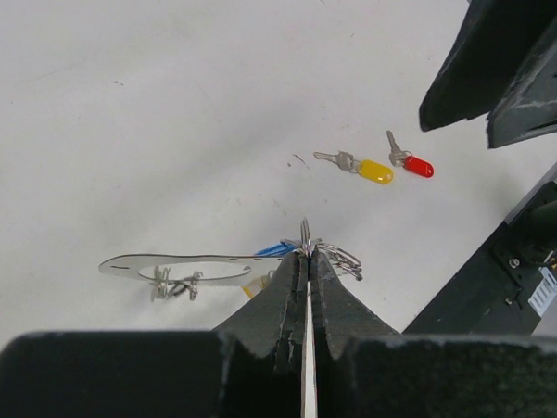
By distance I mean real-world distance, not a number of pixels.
Question: The point at (240, 230) is how far from the point at (308, 289)? No need to be exact.
Answer: About 300 mm, straight-line.

Question: Is the point at (308, 289) or the point at (240, 230) the nearer one?
Answer: Closer: the point at (308, 289)

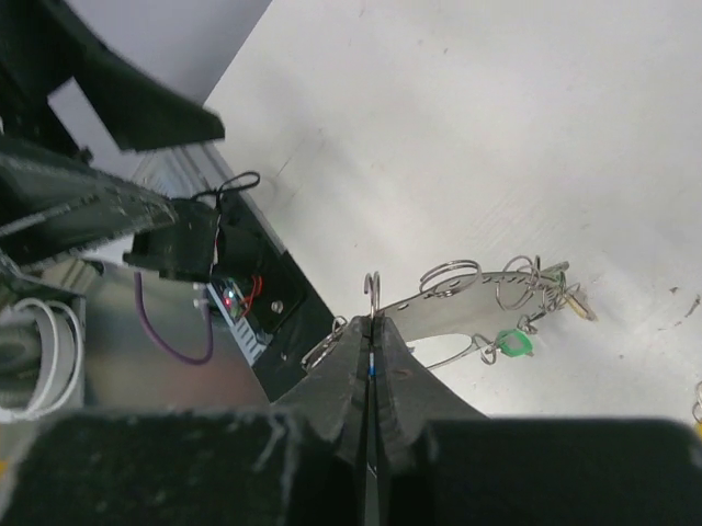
Question: The point at (194, 258) is how far from the point at (297, 230)? No need to be exact.
Answer: About 123 mm, straight-line.

Question: Is the point at (271, 48) or the point at (637, 149) the nearer one?
Answer: Closer: the point at (637, 149)

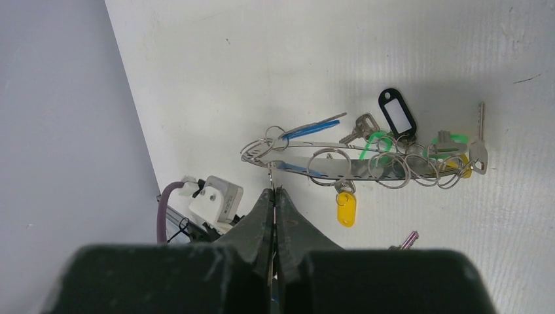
Question: The point at (72, 118) is how far from the point at (535, 65)? No need to be exact.
Answer: About 892 mm, straight-line.

Question: Is the point at (535, 65) or the point at (104, 144) the nearer one?
Answer: Closer: the point at (535, 65)

